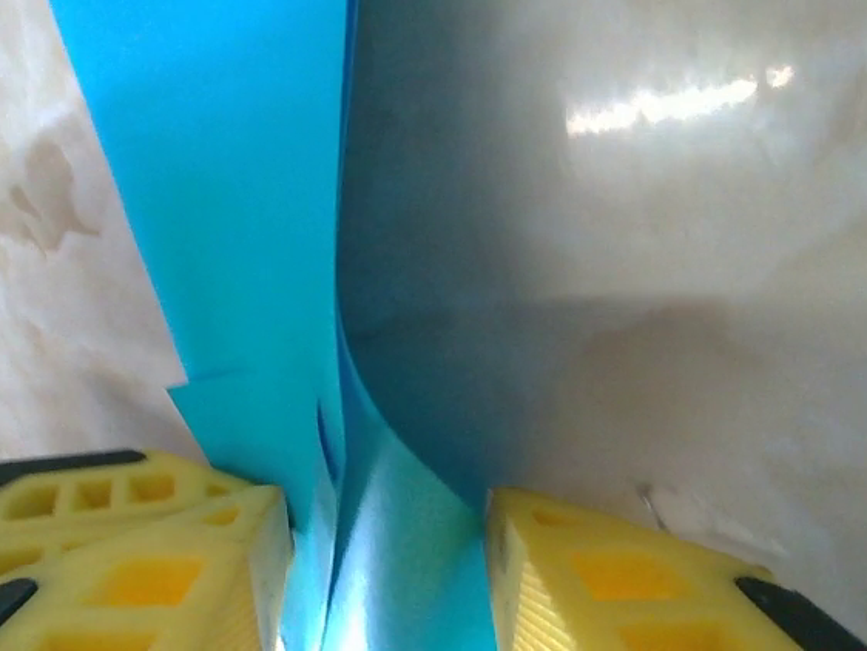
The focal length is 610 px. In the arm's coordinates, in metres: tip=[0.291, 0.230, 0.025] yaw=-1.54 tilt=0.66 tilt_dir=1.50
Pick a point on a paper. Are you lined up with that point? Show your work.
Paper: pixel (244, 142)
Spot straight below the gripper: (430, 474)
Error right in the image ≈ -0.039 m
Error up in the image ≈ 0.051 m
Image right, in the arm's axes = (cos(yaw), sin(yaw)) = (cos(-1.54), sin(-1.54)) = (0.031, -1.000)
Image up, in the arm's axes = (-sin(yaw), cos(yaw)) = (1.000, 0.031)
Move = error right × image right + error up × image up = -0.039 × (0.031, -1.000) + 0.051 × (1.000, 0.031) = (0.050, 0.041) m
New position = tip + move = (0.291, 0.230) + (0.050, 0.041) = (0.341, 0.271) m
Distance to move = √(0.050² + 0.041²) = 0.065 m
Lined up (within 0.02 m)? 0.065 ≥ 0.02, so no
